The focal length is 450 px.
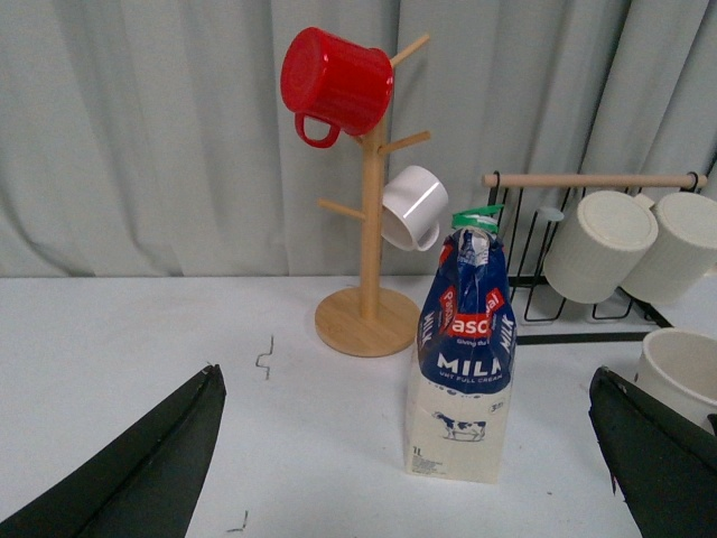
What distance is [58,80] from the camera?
0.447 metres

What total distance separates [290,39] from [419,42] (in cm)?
12.6

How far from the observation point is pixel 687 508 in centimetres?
7.4

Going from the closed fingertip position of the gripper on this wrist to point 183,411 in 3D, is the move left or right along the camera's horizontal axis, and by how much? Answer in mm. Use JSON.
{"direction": "left", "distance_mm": 41}

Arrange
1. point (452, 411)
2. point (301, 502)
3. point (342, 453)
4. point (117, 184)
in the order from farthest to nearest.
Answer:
point (117, 184) > point (342, 453) > point (301, 502) > point (452, 411)

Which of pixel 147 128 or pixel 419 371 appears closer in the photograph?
pixel 419 371

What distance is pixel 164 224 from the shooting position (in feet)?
1.848

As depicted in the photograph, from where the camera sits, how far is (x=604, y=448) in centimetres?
9.4

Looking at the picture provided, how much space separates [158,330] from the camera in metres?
0.523

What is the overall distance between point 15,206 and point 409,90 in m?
0.495

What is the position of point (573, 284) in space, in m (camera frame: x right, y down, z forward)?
(0.226, 0.009, 0.470)

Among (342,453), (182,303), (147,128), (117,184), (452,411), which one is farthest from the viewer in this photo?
(182,303)

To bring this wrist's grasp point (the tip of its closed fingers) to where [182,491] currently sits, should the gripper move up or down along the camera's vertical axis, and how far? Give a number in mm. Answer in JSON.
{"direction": "down", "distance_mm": 18}

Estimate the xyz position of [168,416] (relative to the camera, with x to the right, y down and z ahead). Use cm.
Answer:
(-3.4, 2.5, 8.0)

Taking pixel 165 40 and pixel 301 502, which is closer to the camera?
pixel 301 502

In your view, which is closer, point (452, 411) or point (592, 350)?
point (452, 411)

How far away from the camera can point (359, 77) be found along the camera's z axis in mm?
353

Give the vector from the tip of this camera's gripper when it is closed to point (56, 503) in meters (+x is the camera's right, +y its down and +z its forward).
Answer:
(-0.051, 0.010, -0.040)

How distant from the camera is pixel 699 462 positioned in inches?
2.80

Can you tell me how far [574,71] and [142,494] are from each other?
0.543m

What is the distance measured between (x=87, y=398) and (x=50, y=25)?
35.8 cm

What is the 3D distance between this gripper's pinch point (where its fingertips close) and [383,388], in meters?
0.362

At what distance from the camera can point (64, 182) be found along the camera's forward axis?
513 mm

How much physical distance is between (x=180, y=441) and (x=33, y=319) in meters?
0.584

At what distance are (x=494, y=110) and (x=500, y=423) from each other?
34.7cm

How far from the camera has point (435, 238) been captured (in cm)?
52.5

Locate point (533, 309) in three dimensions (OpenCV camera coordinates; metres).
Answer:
(0.220, 0.043, 0.559)
